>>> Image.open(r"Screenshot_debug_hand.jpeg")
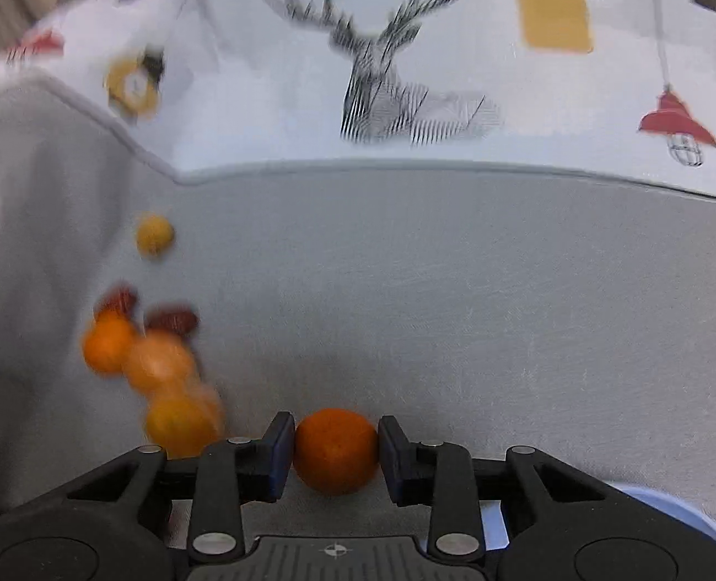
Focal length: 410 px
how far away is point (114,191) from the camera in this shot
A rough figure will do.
27 centimeters

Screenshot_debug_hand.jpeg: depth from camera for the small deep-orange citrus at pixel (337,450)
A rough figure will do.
13 centimeters

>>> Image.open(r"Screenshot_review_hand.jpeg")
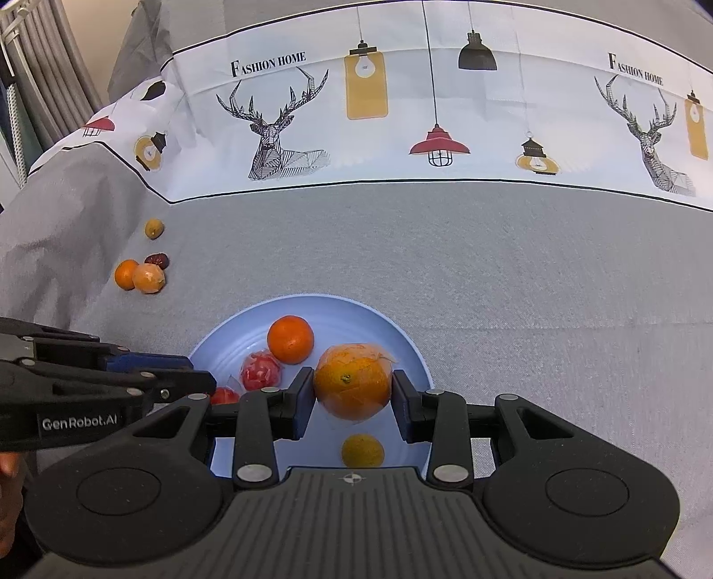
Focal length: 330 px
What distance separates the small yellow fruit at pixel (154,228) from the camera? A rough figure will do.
40 centimeters

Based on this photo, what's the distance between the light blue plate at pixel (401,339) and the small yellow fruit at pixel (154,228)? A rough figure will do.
37 centimeters

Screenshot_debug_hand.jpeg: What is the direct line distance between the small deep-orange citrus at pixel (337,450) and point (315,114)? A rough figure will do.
28 centimeters

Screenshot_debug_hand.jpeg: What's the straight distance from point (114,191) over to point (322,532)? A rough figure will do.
28 centimeters

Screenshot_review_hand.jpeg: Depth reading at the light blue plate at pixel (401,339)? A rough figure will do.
23 centimeters

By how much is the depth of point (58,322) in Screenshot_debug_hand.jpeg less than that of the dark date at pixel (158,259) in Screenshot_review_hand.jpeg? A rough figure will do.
12 centimeters

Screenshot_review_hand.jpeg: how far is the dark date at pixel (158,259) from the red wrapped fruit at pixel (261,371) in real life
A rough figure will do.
23 centimeters

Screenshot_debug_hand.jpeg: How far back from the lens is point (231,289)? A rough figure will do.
24 centimeters

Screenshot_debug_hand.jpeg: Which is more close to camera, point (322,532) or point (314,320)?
point (322,532)

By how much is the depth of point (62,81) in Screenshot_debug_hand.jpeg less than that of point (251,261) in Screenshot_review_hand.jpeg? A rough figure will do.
13 centimeters

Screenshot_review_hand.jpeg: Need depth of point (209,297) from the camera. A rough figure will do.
32 centimeters

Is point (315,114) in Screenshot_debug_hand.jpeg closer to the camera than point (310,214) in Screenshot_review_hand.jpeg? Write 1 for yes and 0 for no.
1

